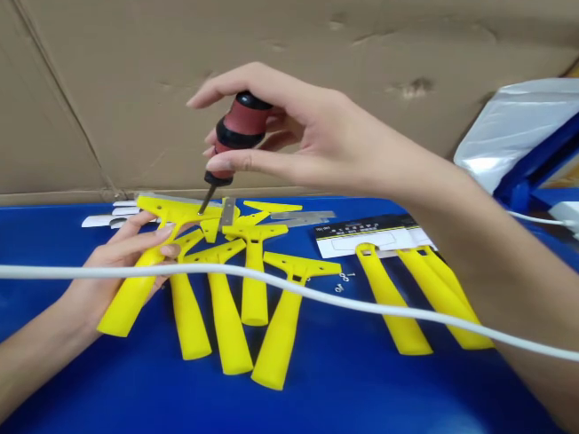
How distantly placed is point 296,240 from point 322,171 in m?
0.266

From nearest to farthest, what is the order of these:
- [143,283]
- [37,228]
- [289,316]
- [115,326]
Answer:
[115,326], [143,283], [289,316], [37,228]

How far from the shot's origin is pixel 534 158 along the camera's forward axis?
53.1 cm

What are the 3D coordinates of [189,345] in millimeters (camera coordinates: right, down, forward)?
(-99, 167, 277)

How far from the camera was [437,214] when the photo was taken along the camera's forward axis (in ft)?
0.670

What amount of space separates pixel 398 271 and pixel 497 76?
34.0 centimetres

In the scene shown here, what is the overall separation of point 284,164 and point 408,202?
0.274 feet

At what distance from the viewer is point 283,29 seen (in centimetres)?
27.9

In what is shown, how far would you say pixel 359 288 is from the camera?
0.386 m

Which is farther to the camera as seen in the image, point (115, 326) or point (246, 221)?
point (246, 221)

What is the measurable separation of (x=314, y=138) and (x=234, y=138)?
2.17 inches

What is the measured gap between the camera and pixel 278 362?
285mm

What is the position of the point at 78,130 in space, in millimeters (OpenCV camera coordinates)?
(-291, -160, 322)

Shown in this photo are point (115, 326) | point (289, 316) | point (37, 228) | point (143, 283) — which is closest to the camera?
point (115, 326)

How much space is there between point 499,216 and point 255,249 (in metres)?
0.262

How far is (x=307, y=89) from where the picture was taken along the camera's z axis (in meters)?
0.154

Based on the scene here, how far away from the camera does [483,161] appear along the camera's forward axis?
1.694 feet

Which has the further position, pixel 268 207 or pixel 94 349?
pixel 268 207

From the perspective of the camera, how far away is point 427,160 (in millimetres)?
189

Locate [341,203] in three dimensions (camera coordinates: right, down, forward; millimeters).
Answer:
(84, -32, 520)

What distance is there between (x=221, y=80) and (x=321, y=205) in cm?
38.2

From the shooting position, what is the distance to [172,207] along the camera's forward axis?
0.304 meters

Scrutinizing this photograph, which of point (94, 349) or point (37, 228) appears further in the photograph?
point (37, 228)
